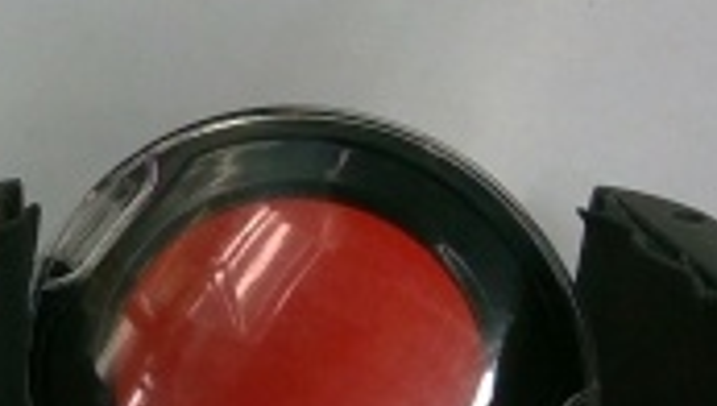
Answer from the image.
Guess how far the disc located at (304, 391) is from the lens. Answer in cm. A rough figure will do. Looks like 9cm.
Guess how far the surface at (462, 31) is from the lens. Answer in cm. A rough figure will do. Looks like 13cm.
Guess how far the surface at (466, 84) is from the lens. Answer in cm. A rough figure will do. Looks like 13cm.
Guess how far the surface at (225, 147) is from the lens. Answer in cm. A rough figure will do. Looks like 10cm.
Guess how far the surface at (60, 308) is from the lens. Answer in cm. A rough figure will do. Looks like 9cm.
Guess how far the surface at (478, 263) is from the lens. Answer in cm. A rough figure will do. Looks like 10cm.
